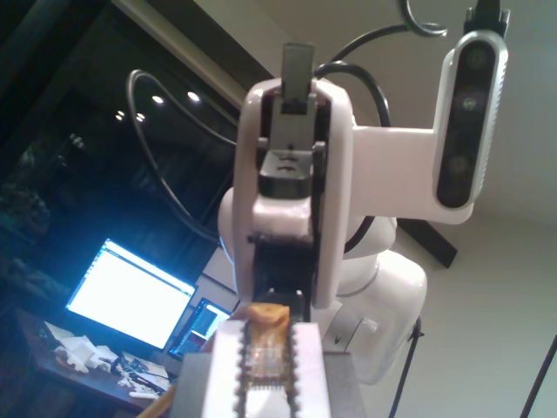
**Question:** Tell me which of the point at <98, 145> and the point at <188, 375> sits nearer to the lens.
[1] the point at <188, 375> [2] the point at <98, 145>
**Answer:** [1] the point at <188, 375>

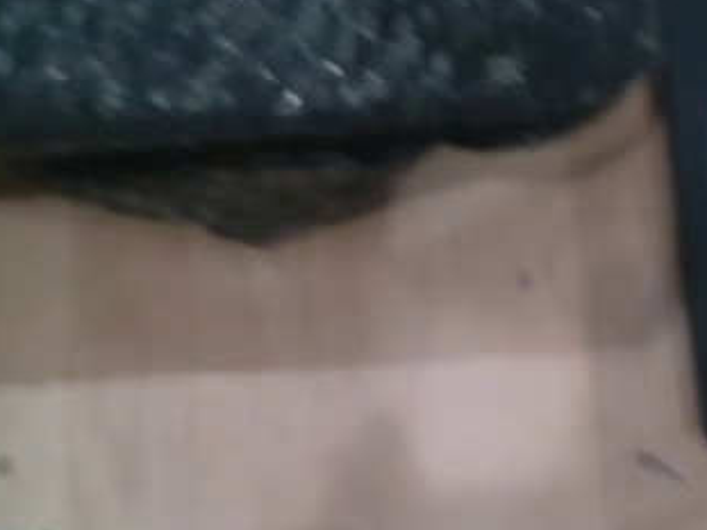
**Question:** Tell me which of the point at <624, 126> and the point at <273, 69> sits nearer to the lens.
[1] the point at <624, 126> [2] the point at <273, 69>
**Answer:** [2] the point at <273, 69>

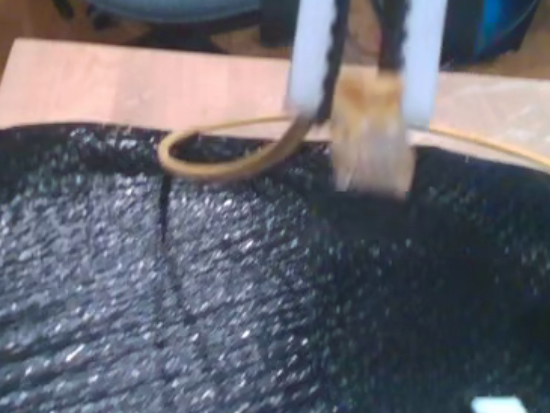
**Question:** Tell me which of the point at <531, 146> and the point at <2, 163> sits nearer to the lens.
[1] the point at <531, 146> [2] the point at <2, 163>
**Answer:** [2] the point at <2, 163>

